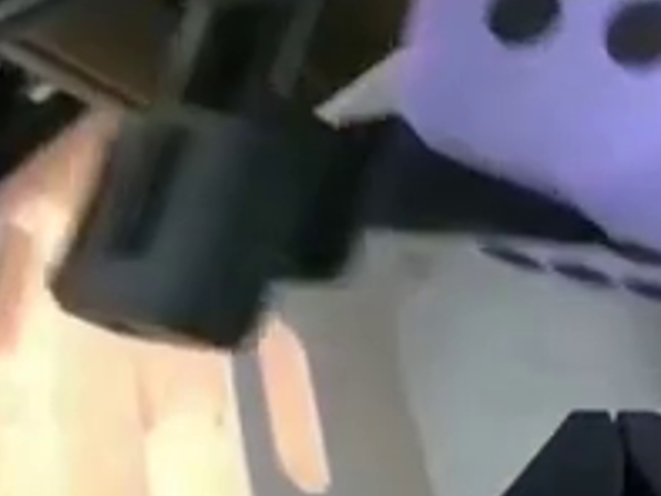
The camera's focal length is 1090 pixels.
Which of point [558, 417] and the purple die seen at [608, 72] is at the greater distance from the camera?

Looks like point [558, 417].

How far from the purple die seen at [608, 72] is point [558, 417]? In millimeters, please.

Best guess: 132mm.

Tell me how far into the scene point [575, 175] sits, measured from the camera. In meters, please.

I'd say 0.211m.

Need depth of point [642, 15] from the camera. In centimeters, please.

It's roughly 21.5cm from the lens.

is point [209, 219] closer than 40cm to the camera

yes

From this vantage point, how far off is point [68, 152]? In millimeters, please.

Estimated at 572mm.

